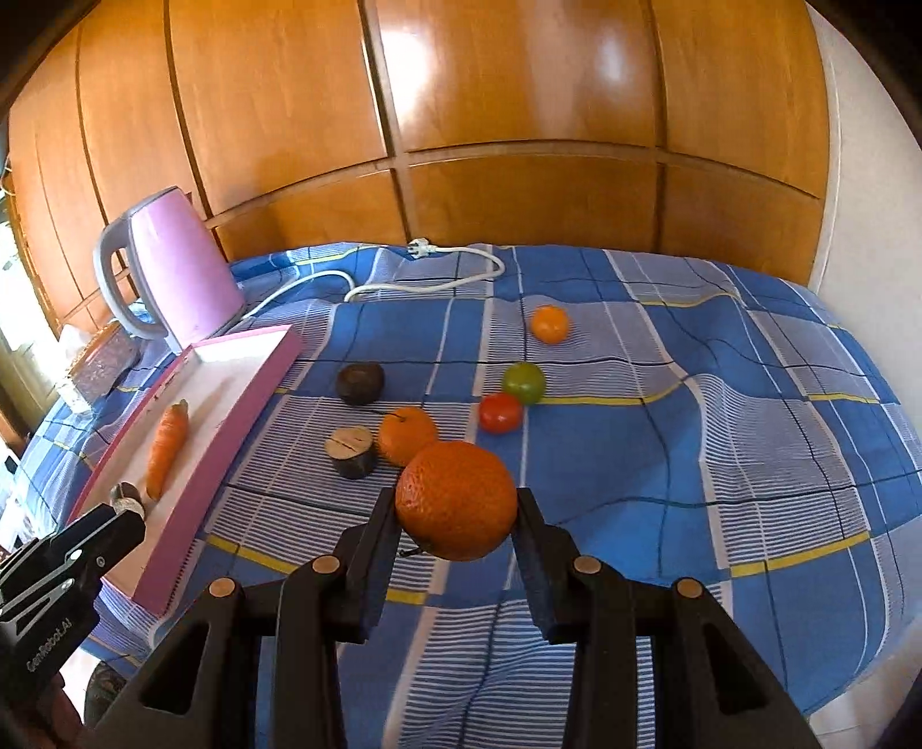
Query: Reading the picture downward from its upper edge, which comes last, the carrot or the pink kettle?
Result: the carrot
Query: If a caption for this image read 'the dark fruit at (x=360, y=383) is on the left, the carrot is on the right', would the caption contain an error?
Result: yes
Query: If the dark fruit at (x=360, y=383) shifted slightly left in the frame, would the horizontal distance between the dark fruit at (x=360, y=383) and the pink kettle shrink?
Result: yes
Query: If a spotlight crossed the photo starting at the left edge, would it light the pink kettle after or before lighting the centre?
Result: before
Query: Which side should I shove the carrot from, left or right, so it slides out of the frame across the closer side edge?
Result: right
